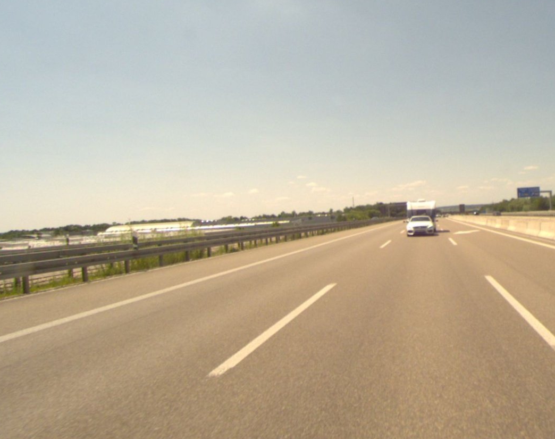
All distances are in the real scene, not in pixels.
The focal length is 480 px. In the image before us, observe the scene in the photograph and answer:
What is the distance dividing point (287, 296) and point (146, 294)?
361cm

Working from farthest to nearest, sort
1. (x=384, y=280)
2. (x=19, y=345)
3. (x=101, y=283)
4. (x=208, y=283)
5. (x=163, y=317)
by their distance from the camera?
(x=101, y=283) → (x=208, y=283) → (x=384, y=280) → (x=163, y=317) → (x=19, y=345)

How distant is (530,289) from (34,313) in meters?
9.64

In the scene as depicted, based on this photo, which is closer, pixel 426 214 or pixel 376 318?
pixel 376 318

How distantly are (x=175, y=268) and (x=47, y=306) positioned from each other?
6913mm

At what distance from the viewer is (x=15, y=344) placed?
328 inches

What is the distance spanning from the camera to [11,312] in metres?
11.4

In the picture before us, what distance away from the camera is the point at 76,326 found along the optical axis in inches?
364

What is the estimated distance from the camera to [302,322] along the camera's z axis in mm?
7754

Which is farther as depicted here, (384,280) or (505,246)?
(505,246)

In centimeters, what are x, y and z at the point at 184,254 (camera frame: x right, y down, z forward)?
(-341, 143, 2185)

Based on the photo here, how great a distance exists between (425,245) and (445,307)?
15855 mm

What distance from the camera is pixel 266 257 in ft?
70.1

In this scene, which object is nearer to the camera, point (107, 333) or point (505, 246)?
point (107, 333)

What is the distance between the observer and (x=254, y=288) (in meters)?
12.0

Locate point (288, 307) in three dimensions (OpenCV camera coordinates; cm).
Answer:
(31, 162, 927)

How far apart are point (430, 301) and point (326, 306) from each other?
6.29ft

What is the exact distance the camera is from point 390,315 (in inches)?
305

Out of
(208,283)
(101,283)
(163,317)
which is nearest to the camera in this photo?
(163,317)

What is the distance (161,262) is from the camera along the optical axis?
19.7 m

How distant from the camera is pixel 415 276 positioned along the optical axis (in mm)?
12102

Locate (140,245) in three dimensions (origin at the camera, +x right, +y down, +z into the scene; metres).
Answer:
(-4.23, 0.88, 18.50)

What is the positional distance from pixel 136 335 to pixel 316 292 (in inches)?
152
